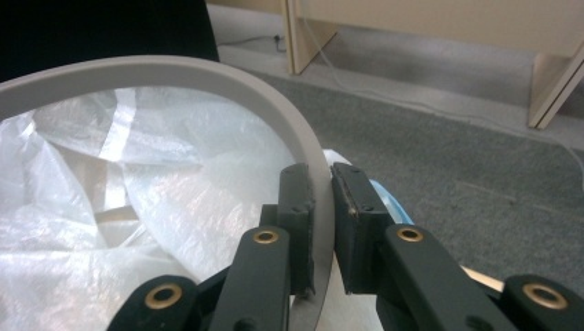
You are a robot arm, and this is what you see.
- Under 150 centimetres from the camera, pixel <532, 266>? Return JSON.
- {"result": true}
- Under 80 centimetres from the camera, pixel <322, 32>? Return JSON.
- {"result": false}
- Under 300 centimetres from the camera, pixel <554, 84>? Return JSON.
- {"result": true}
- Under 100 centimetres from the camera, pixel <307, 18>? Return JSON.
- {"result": false}
